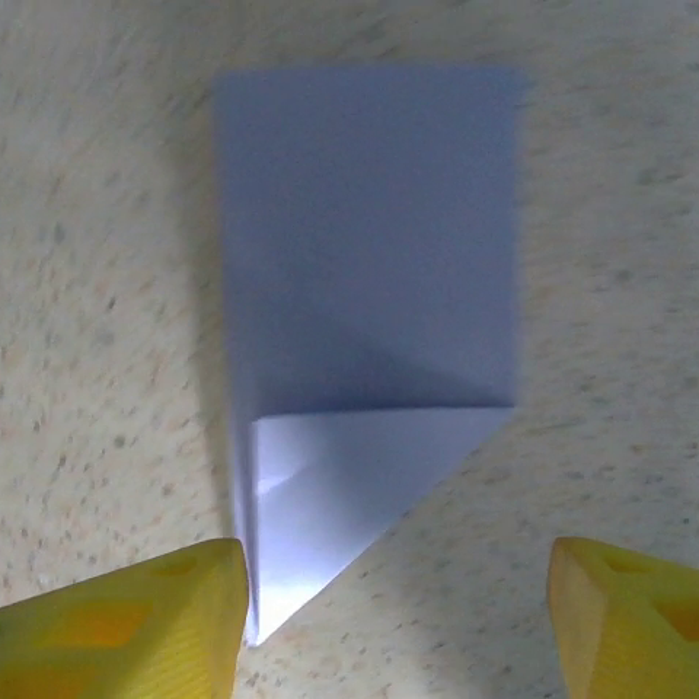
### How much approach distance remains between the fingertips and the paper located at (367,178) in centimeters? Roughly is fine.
12 cm

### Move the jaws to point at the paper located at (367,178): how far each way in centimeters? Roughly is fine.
left: 1 cm and up: 4 cm

